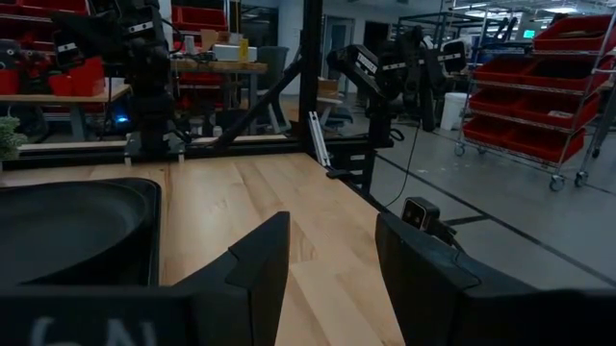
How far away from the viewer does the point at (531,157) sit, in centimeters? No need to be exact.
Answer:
It's about 271 cm away.
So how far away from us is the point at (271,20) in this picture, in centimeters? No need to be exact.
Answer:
Its depth is about 488 cm.
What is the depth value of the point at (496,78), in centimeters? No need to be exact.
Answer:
I'd say 298 cm.
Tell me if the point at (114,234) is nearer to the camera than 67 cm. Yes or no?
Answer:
yes
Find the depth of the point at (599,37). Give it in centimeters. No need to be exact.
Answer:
The depth is 231 cm.
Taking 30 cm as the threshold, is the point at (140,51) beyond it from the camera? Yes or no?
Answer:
yes
